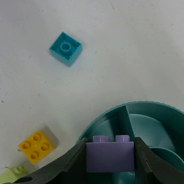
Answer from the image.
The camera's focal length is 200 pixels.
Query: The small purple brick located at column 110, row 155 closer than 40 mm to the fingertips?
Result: yes
